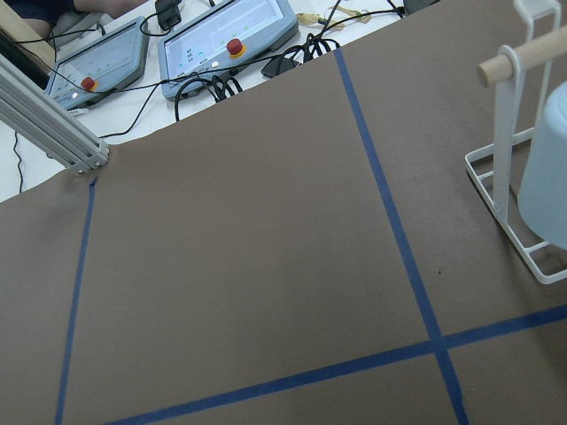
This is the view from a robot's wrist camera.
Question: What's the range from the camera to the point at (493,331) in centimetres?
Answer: 31.5

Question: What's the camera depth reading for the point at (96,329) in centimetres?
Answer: 47.6

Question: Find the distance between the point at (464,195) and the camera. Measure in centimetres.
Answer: 37.9

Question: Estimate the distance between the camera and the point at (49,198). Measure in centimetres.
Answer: 65.0

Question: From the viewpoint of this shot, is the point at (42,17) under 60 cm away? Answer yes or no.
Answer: no

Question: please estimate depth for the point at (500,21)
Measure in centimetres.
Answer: 46.3

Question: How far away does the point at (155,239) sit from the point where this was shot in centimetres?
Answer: 51.0

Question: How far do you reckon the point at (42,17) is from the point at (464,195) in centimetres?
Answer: 153.9

